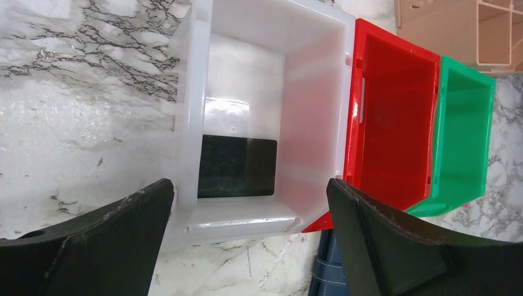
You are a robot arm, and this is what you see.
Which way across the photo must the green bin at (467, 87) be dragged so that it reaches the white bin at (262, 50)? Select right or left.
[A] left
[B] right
[A] left
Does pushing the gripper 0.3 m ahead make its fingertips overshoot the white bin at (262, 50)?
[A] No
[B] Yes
[B] Yes
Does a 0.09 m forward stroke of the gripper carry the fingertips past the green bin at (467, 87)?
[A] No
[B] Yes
[A] No
